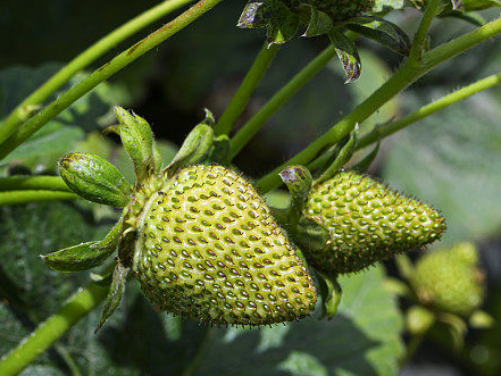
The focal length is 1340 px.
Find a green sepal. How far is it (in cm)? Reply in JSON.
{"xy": [84, 253], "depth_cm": 19.1}
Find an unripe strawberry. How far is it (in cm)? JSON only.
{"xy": [217, 252], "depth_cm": 19.0}
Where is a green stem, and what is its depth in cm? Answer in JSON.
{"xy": [424, 67], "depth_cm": 20.5}
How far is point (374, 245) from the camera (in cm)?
20.6
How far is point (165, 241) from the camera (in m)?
0.191
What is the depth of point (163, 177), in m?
0.198
